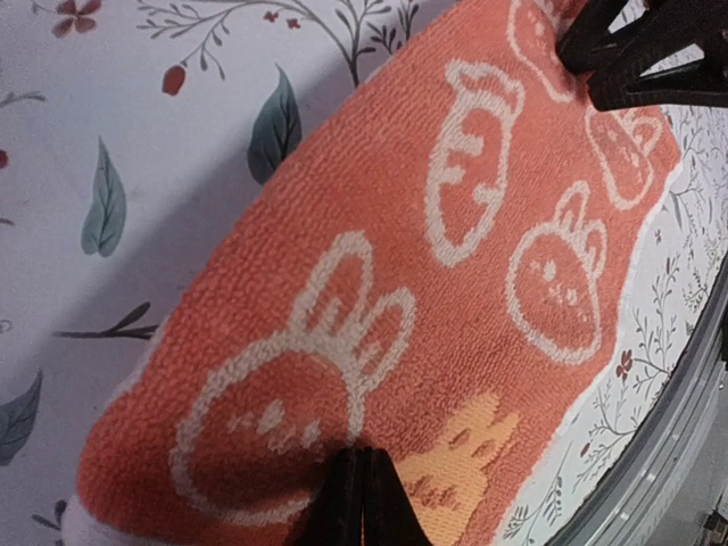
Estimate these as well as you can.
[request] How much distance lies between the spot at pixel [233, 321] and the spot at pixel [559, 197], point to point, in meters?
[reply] 0.110 m
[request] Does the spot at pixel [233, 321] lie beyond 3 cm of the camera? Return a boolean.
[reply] true
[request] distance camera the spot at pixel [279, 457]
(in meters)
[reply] 0.081 m
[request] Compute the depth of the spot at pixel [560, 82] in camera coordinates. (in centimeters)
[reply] 12.4 cm
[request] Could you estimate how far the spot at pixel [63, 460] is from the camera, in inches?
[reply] 2.7 in
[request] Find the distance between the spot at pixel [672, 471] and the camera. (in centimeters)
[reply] 22.3 cm
